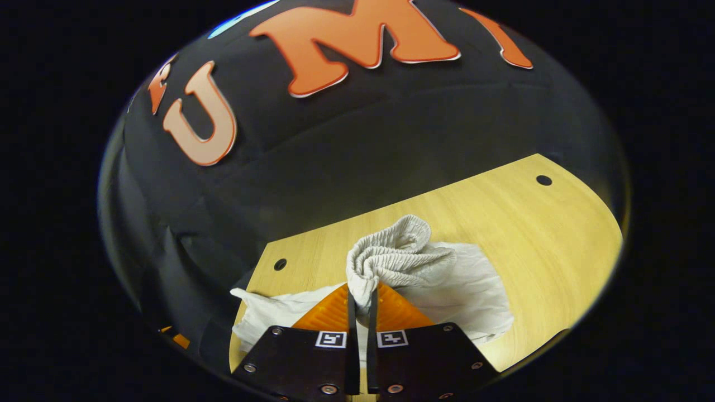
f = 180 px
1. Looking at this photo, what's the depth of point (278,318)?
8.1 inches.
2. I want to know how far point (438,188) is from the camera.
14.2 inches.
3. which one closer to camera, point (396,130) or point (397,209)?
Point (396,130).
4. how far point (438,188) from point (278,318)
16.3 inches.
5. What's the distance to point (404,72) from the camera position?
9.4 inches.
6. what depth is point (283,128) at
11.7 inches.
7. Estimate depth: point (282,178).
14.2 inches.
